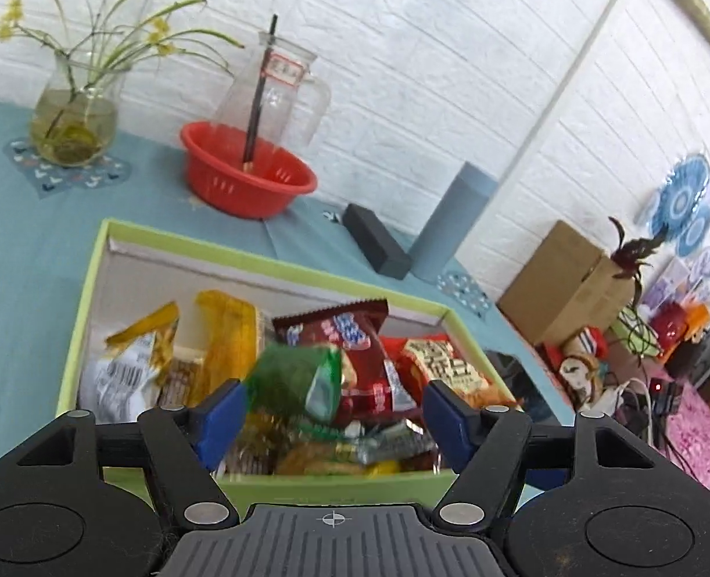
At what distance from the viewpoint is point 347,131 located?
641mm

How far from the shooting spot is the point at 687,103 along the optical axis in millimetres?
797

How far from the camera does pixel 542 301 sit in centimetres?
89.5

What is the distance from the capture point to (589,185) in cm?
86.5

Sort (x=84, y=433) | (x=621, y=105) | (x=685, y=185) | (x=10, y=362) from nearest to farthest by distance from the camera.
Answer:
(x=84, y=433) → (x=10, y=362) → (x=621, y=105) → (x=685, y=185)

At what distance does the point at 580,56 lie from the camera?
0.65 m

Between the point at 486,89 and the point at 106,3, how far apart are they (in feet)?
1.98

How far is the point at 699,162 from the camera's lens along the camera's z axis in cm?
94.6

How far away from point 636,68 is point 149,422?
40.46 inches

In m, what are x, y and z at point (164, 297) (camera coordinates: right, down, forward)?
(-0.124, 0.006, 0.264)

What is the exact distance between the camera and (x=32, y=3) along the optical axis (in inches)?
14.03

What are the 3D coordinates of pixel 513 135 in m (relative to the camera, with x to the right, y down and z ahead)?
(0.294, -0.282, 0.730)

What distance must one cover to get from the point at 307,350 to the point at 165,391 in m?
0.10

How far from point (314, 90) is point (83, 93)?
0.28m

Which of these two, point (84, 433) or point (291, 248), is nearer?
point (84, 433)

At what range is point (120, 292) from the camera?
0.25m

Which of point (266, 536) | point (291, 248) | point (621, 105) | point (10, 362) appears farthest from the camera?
point (621, 105)

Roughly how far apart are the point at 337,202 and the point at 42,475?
0.68 meters

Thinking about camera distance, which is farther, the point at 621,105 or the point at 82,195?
the point at 621,105

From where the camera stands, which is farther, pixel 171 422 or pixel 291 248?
pixel 291 248

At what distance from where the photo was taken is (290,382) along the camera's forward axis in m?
0.19

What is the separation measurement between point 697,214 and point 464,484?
1546 mm

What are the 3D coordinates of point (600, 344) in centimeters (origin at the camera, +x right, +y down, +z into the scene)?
(57.6, 13.2, 89.6)
